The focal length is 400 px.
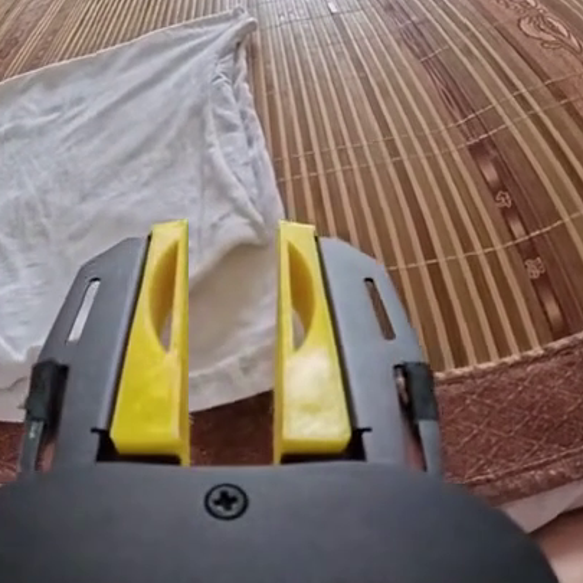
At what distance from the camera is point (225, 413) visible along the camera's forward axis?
0.224 meters

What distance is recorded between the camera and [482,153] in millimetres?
252

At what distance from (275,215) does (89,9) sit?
544 mm

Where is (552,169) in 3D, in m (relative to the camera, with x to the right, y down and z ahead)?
(0.170, -0.066, 0.226)

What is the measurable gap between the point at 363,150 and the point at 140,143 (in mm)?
192

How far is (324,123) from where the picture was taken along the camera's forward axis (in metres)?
0.298

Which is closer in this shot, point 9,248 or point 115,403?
point 115,403

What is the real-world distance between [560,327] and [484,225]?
7.7 cm

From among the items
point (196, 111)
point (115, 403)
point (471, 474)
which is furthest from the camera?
point (196, 111)

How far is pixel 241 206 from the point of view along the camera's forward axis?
25.7 centimetres

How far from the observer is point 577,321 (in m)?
0.194

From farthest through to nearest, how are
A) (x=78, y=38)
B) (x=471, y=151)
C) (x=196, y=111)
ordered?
(x=78, y=38) → (x=196, y=111) → (x=471, y=151)

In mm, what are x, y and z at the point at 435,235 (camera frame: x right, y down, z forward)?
(89, -31, 242)

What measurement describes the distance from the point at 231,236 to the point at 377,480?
0.675 feet

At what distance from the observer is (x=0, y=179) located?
332 millimetres

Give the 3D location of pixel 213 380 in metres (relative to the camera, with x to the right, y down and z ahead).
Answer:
(-0.042, 0.051, 0.226)

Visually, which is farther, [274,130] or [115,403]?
[274,130]

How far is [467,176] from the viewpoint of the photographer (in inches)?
9.89

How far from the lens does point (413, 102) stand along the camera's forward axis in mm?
287

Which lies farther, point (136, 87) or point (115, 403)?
point (136, 87)

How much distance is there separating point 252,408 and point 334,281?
149mm

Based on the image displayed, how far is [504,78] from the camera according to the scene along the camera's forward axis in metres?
0.264

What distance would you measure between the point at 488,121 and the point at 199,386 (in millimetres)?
259
